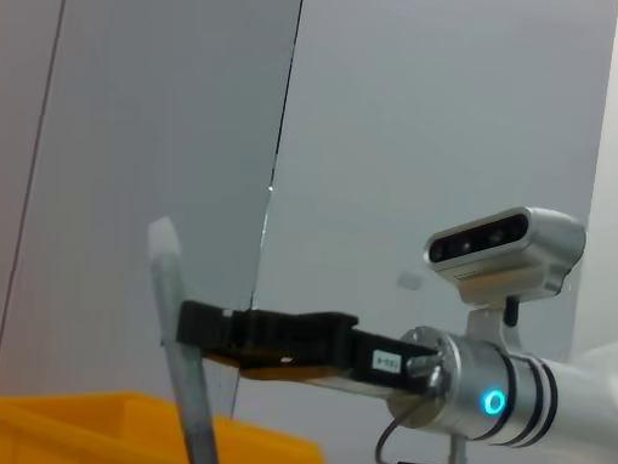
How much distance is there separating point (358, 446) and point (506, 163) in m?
0.401

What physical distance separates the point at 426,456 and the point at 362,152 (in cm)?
39.1

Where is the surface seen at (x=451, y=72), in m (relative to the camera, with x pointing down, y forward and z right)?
(-0.204, 0.955, 0.181)

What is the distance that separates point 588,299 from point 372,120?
6.052 feet

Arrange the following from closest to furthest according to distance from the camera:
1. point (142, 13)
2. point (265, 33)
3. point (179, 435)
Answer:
1. point (179, 435)
2. point (142, 13)
3. point (265, 33)

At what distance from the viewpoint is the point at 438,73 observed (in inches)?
37.67

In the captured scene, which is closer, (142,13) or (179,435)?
(179,435)

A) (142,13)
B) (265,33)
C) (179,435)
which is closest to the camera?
(179,435)

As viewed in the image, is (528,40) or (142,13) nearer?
(142,13)

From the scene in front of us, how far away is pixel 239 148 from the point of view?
888mm

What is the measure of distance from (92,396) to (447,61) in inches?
24.51

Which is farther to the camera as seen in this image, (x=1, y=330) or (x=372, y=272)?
(x=372, y=272)

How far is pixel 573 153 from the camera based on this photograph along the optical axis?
36.39 inches

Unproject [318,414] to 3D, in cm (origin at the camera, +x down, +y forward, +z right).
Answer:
(23.2, 93.1, 1.2)

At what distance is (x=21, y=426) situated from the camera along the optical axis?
47.4 cm

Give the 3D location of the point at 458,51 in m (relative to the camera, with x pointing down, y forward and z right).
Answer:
(-0.230, 0.956, 0.191)

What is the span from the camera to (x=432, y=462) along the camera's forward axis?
904mm

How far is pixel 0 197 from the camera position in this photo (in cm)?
56.7

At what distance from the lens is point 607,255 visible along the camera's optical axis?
254.7 centimetres

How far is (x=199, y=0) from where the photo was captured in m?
0.780

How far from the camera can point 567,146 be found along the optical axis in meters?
0.926

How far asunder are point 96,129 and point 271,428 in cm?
46.2

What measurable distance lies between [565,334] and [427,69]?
37.4 cm
